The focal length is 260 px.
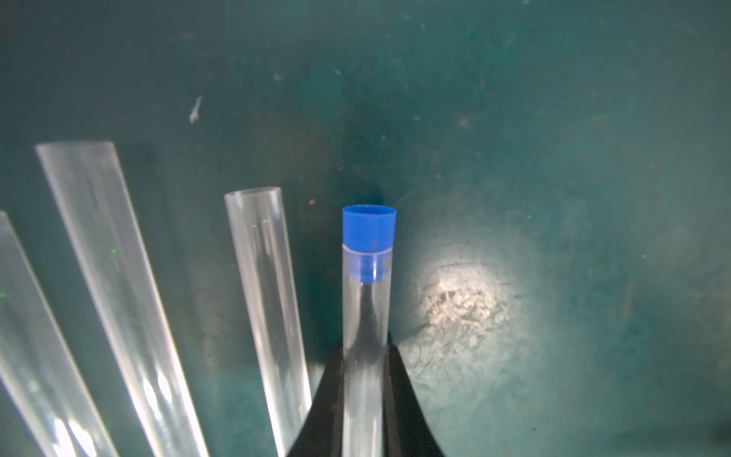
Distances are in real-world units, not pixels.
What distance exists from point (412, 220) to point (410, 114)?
29 millimetres

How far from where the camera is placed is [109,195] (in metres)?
0.075

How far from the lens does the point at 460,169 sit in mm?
77

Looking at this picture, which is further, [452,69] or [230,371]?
[230,371]

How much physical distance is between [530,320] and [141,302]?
0.430ft

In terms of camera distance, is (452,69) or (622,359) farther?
(622,359)

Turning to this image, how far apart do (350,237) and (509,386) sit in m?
0.082

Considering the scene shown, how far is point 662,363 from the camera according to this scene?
0.093 m

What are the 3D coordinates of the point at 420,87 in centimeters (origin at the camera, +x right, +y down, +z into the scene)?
(1.6, -3.5, 7.1)

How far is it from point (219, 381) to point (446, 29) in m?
0.129

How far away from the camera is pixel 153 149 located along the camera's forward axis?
0.074 meters

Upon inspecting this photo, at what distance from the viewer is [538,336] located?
90 mm

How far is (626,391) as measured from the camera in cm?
9.6

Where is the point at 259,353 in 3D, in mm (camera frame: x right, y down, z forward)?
(-37, 43, 90)

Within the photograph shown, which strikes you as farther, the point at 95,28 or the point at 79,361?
the point at 79,361

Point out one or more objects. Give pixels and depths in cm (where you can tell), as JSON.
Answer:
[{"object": "blue stopper", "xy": [368, 227], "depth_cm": 7.2}, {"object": "clear test tube", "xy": [366, 308]}]

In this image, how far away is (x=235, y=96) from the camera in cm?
7.1

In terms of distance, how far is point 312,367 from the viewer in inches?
3.61
